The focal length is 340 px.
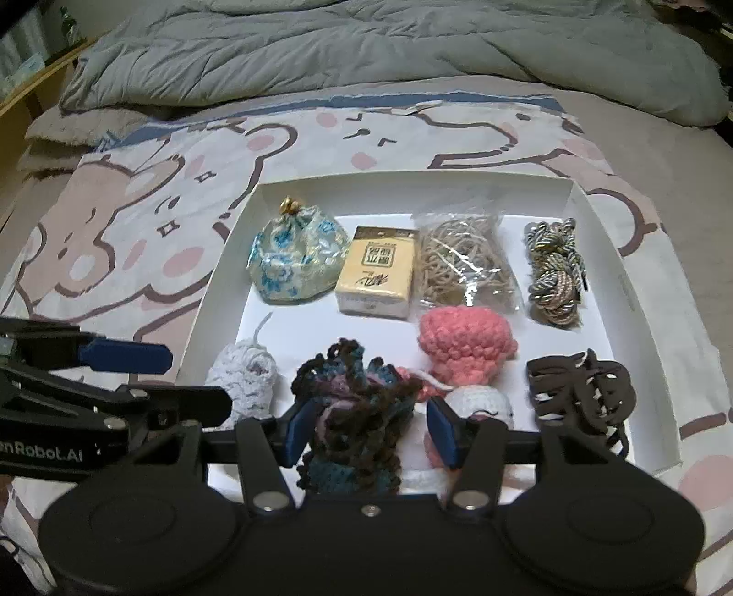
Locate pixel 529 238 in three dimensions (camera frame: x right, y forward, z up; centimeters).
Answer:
(13.5, 27.1, 7.0)

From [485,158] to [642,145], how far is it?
386 mm

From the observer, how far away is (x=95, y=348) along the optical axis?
138 millimetres

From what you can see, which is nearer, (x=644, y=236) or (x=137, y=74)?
(x=644, y=236)

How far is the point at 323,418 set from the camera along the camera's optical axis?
0.158m

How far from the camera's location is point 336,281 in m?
0.275

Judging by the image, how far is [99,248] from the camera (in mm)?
360

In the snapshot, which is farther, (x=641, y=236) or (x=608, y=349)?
(x=641, y=236)

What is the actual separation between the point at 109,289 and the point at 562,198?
0.511 metres

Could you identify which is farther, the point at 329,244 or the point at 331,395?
the point at 329,244

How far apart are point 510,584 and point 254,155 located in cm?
49.9

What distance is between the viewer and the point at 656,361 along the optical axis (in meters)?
0.170

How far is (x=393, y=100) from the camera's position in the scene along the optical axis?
490 mm

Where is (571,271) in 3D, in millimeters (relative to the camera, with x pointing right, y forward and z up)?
(150, 228, 36)

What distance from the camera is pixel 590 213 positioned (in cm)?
25.5

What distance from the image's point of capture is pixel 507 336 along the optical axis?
0.187 metres

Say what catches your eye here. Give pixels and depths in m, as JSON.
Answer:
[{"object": "cartoon-print bedsheet", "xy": [136, 229], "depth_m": 0.365}, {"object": "shallow white cardboard tray", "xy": [598, 256], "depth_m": 0.249}]

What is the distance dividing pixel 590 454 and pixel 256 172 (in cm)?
44.6
